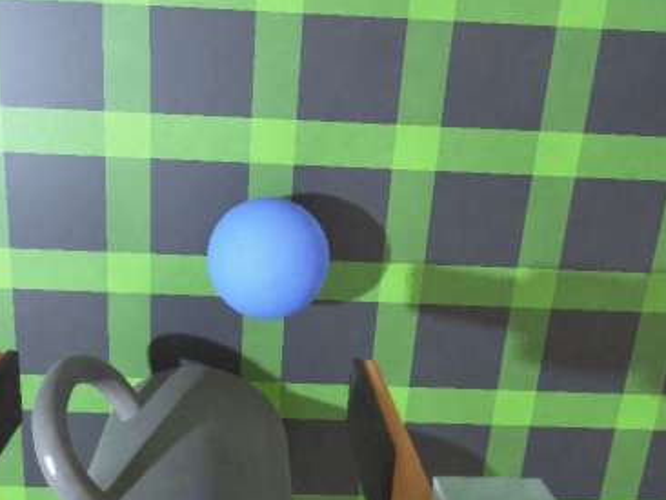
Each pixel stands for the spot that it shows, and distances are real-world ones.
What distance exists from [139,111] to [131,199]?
0.03m

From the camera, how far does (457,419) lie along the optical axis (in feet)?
0.92

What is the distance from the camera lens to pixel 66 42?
0.717 ft

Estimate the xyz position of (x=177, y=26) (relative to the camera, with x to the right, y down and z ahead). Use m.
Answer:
(-0.054, -0.078, 0.222)

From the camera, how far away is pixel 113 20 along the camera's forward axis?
0.22 metres

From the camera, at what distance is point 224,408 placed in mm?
235

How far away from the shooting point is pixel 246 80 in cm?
23.0

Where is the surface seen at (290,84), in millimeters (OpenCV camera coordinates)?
(-16, -59, 233)

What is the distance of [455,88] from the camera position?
0.791ft

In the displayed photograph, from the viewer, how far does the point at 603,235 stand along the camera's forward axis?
26.5 cm

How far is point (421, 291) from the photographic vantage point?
0.861 ft
